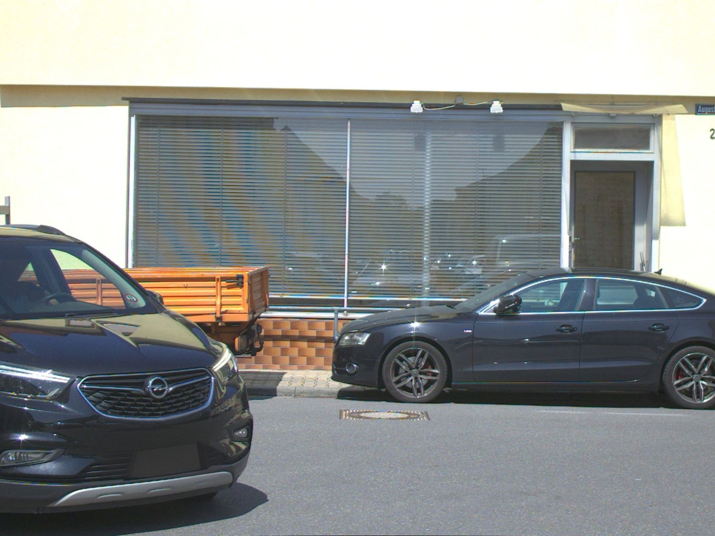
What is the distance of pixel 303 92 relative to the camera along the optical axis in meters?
18.2

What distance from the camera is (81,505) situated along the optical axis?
25.2 feet

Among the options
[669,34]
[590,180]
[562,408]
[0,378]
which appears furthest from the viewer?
[590,180]

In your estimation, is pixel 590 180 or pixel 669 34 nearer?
pixel 669 34

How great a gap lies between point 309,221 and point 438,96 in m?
2.15

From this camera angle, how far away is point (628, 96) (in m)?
18.0

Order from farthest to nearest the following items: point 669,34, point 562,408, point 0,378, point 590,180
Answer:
point 590,180 → point 669,34 → point 562,408 → point 0,378

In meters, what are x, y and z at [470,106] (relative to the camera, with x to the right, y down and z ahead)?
(1.34, -1.91, 18.13)

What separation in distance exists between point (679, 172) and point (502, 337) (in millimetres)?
4123

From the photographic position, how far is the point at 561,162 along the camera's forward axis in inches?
719

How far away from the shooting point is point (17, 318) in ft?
31.0

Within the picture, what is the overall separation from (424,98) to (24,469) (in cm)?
1106

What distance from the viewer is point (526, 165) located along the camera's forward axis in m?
22.1

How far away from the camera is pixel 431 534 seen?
26.8 feet

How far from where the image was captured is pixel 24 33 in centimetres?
1811

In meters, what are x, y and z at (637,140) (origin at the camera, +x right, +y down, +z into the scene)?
(4.04, -1.83, 22.03)

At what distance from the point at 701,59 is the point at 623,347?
14.5 feet

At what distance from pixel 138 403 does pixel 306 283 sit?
14240mm

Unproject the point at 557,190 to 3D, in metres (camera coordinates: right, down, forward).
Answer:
(2.89, -1.12, 22.11)

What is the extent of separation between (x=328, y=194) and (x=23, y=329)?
14020 millimetres

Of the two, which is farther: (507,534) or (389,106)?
(389,106)

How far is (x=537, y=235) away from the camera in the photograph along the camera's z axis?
72.4 feet

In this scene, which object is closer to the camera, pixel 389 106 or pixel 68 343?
pixel 68 343
